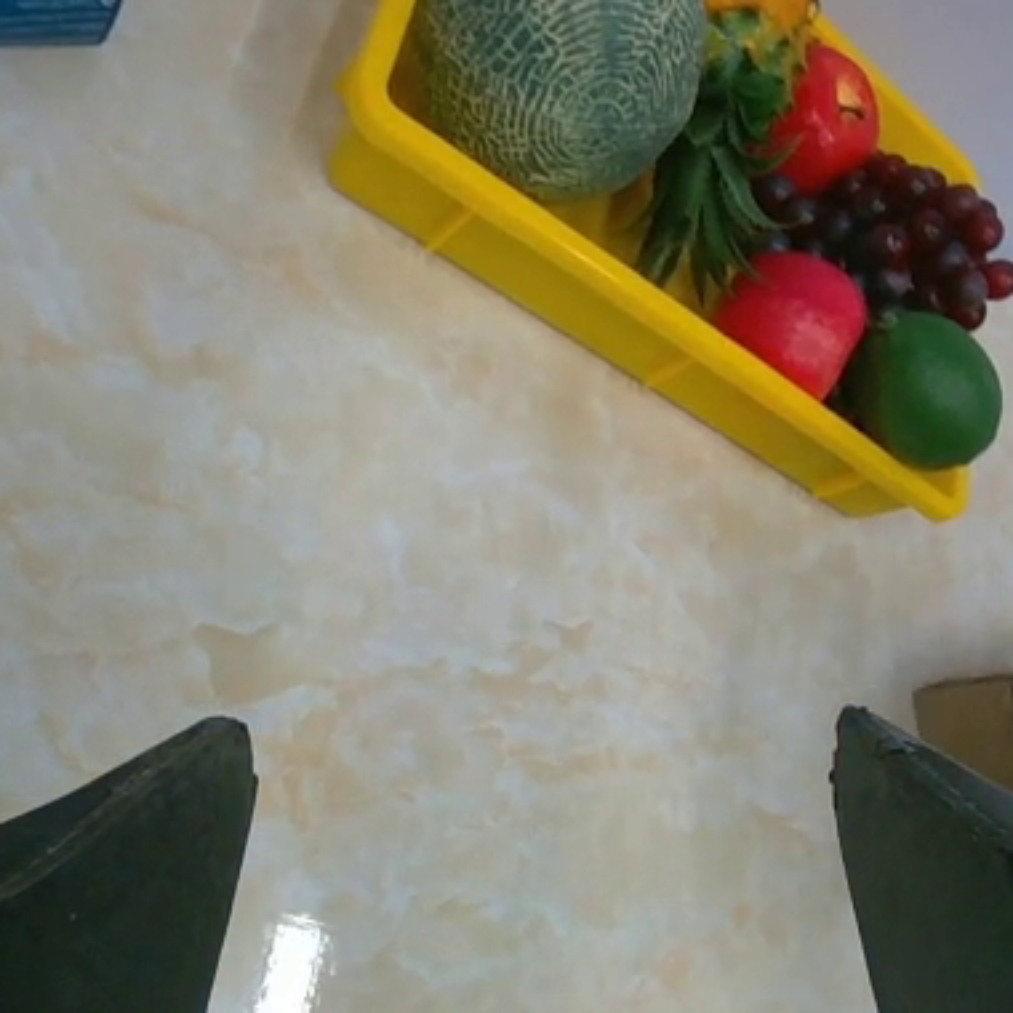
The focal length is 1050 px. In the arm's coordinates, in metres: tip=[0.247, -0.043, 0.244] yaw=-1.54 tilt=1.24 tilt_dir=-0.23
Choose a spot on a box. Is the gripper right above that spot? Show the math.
Box: pixel (81, 3)
Spot straight below the gripper: (108, 829)
Offset right in the picture ≈ -0.049 m
Offset up in the picture ≈ 0.272 m
Picture right, in the arm's axes = (cos(yaw), sin(yaw)) = (cos(-1.54), sin(-1.54)) = (0.031, -1.000)
Picture up, in the arm's axes = (-sin(yaw), cos(yaw)) = (1.000, 0.031)
Move = offset right × picture right + offset up × picture up = -0.049 × (0.031, -1.000) + 0.272 × (1.000, 0.031) = (0.270, 0.057) m
Goal = tip + move = (0.247, -0.043) + (0.270, 0.057) = (0.517, 0.014) m
Distance to move = √(0.270² + 0.057²) = 0.276 m
Lined up (within 0.02 m)? 0.276 ≥ 0.02, so no
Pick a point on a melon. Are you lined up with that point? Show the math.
Melon: pixel (561, 67)
Spot straight below the gripper: (108, 829)
Offset right in the picture ≈ 0.102 m
Offset up in the picture ≈ 0.273 m
Picture right, in the arm's axes = (cos(yaw), sin(yaw)) = (cos(-1.54), sin(-1.54)) = (0.031, -1.000)
Picture up, in the arm's axes = (-sin(yaw), cos(yaw)) = (1.000, 0.031)
Move = offset right × picture right + offset up × picture up = 0.102 × (0.031, -1.000) + 0.273 × (1.000, 0.031) = (0.276, -0.094) m
Goal = tip + move = (0.247, -0.043) + (0.276, -0.094) = (0.523, -0.137) m
Distance to move = √(0.276² + (-0.094)²) = 0.292 m
Lined up (within 0.02 m)? 0.292 ≥ 0.02, so no
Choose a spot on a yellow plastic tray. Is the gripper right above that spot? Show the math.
Yellow plastic tray: pixel (555, 257)
Spot straight below the gripper: (108, 829)
Offset right in the picture ≈ 0.132 m
Offset up in the picture ≈ 0.227 m
Picture right, in the arm's axes = (cos(yaw), sin(yaw)) = (cos(-1.54), sin(-1.54)) = (0.031, -1.000)
Picture up, in the arm's axes = (-sin(yaw), cos(yaw)) = (1.000, 0.031)
Move = offset right × picture right + offset up × picture up = 0.132 × (0.031, -1.000) + 0.227 × (1.000, 0.031) = (0.231, -0.125) m
Goal = tip + move = (0.247, -0.043) + (0.231, -0.125) = (0.478, -0.168) m
Distance to move = √(0.231² + (-0.125)²) = 0.263 m
Lined up (within 0.02 m)? 0.263 ≥ 0.02, so no
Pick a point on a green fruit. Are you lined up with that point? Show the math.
Green fruit: pixel (923, 390)
Spot straight below the gripper: (108, 829)
Offset right in the picture ≈ 0.315 m
Offset up in the picture ≈ 0.206 m
Picture right, in the arm's axes = (cos(yaw), sin(yaw)) = (cos(-1.54), sin(-1.54)) = (0.031, -1.000)
Picture up, in the arm's axes = (-sin(yaw), cos(yaw)) = (1.000, 0.031)
Move = offset right × picture right + offset up × picture up = 0.315 × (0.031, -1.000) + 0.206 × (1.000, 0.031) = (0.216, -0.309) m
Goal = tip + move = (0.247, -0.043) + (0.216, -0.309) = (0.463, -0.352) m
Distance to move = √(0.216² + (-0.309)²) = 0.377 m
Lined up (within 0.02 m)? 0.377 ≥ 0.02, so no
